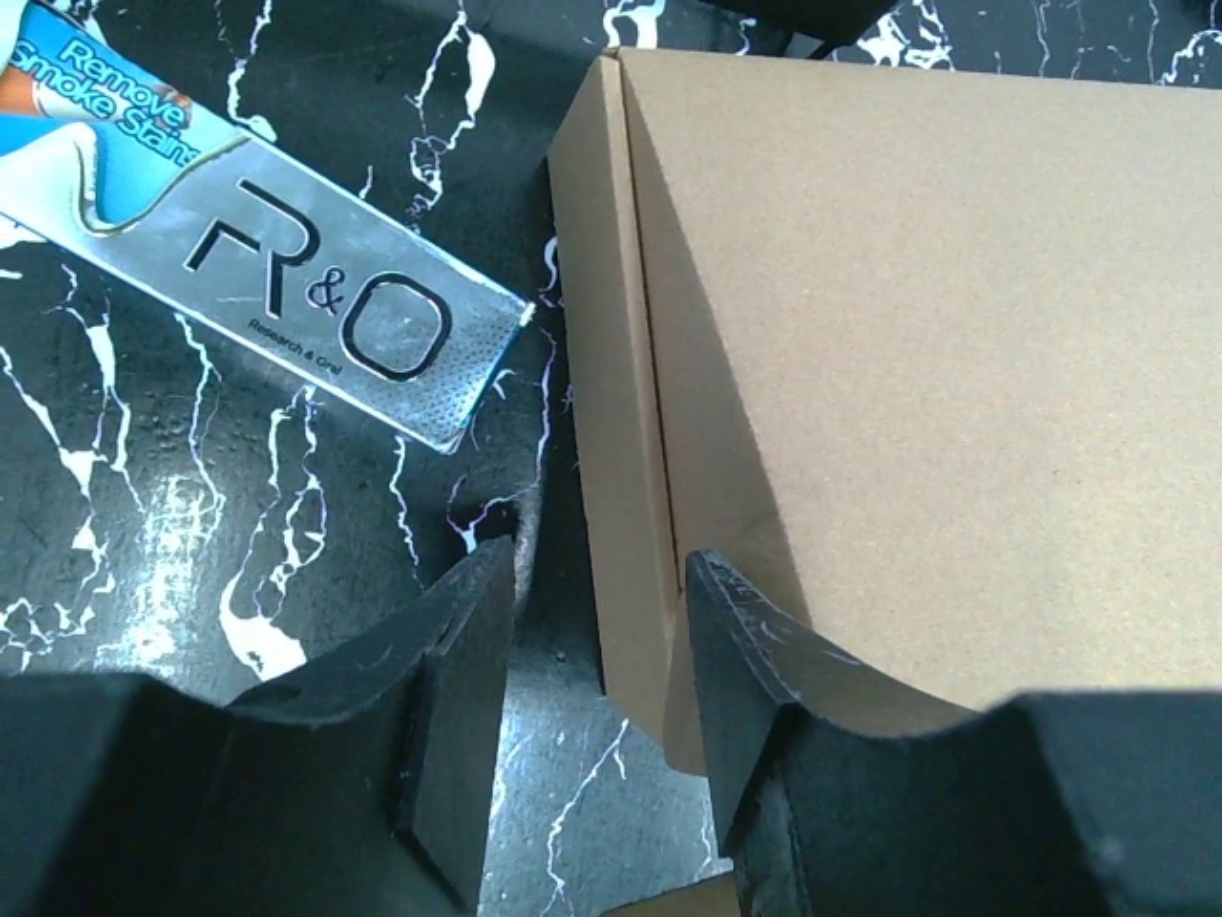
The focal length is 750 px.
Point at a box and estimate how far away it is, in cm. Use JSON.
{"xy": [898, 314], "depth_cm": 16.7}
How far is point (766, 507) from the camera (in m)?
0.149
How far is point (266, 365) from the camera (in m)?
0.215
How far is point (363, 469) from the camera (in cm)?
22.3
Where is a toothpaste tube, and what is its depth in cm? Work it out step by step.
Position in the image: (121, 170)
Edges: (176, 307), (274, 148)
Apparent span = sqrt((274 - 176)^2 + (307 - 148)^2) = 187 px
Real span ≈ 4.6 cm
Depth = focal length * real span / apparent span = 750 * 4.6 / 187 = 18.4 cm
